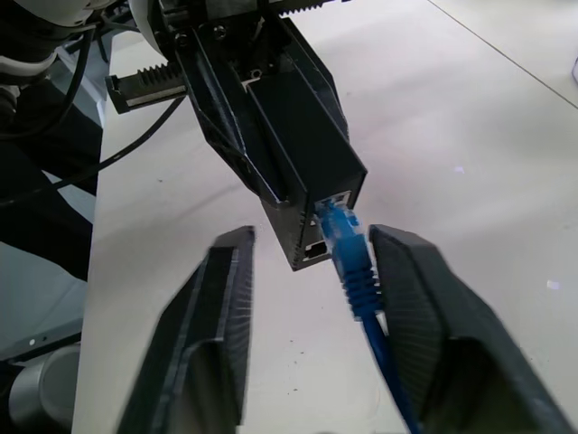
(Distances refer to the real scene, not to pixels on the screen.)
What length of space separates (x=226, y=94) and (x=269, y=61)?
0.106 ft

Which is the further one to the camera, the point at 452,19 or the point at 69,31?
the point at 452,19

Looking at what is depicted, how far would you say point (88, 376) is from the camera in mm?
217

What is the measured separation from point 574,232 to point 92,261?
321 mm

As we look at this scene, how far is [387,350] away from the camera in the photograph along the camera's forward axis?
0.080 meters

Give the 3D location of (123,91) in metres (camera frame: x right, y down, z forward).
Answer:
(-0.058, -0.045, 0.128)

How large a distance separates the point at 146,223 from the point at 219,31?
0.657 feet

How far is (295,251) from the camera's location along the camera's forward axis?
10.8cm

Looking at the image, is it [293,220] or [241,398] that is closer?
[241,398]

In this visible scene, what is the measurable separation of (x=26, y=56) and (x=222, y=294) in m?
0.225

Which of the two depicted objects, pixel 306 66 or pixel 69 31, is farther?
pixel 69 31

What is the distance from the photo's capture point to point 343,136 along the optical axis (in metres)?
0.095

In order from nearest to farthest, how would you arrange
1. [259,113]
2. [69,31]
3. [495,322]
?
1. [495,322]
2. [259,113]
3. [69,31]

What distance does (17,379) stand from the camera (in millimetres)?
364

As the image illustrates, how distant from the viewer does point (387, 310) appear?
8.3cm

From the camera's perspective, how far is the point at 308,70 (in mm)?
110

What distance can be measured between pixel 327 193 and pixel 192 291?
41 mm

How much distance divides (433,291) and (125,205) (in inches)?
11.33

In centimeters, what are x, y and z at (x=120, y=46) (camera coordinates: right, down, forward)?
(-22.6, -23.5, 48.7)

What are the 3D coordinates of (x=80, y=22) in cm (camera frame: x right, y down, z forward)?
(-11.4, -10.9, 19.7)

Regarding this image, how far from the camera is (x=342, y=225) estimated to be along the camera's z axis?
0.285 ft

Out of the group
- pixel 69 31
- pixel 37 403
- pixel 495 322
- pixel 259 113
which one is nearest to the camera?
pixel 495 322

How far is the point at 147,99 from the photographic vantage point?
132 millimetres
